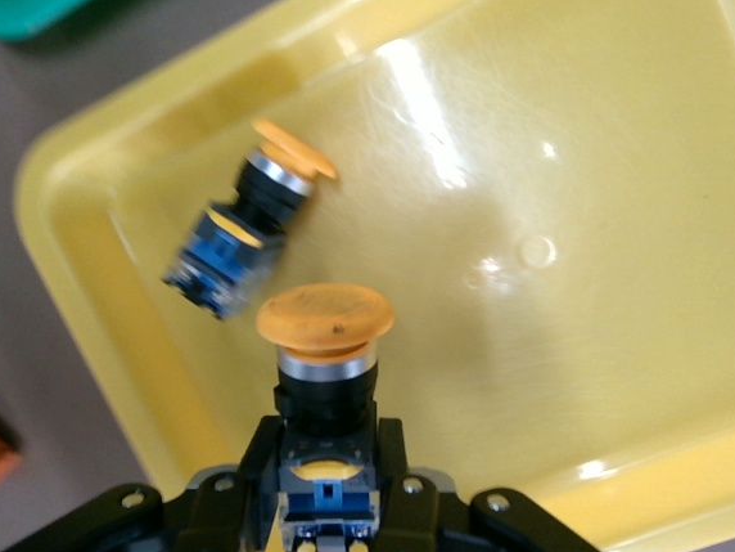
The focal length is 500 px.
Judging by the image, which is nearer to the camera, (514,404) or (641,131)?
(641,131)

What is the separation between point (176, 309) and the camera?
23.8 cm

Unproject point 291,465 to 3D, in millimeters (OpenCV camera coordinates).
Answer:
(-21, 51, 136)

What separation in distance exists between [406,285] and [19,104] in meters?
0.198

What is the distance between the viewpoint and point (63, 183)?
8.35 inches

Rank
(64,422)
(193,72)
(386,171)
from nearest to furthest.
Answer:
(193,72) < (386,171) < (64,422)

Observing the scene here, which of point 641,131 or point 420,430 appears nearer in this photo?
point 641,131

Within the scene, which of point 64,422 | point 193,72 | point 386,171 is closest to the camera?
point 193,72

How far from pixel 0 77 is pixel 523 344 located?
0.269 metres

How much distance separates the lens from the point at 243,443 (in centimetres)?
24.5

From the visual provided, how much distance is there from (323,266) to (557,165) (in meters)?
0.110

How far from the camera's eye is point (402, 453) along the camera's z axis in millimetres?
136

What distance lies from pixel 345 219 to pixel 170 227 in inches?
3.26

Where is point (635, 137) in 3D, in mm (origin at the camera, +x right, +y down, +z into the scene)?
(111, -57, 204)

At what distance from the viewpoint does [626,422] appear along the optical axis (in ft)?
0.728

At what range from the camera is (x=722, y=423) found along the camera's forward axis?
0.711ft

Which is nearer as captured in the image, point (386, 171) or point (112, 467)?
point (386, 171)

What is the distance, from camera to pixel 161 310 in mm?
239

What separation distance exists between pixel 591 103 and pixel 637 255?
0.067 meters

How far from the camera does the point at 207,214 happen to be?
19.3cm

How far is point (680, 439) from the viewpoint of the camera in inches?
8.64

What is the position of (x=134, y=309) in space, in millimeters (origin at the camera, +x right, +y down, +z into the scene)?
(-109, 16, 233)

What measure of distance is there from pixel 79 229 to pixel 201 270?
7.0cm
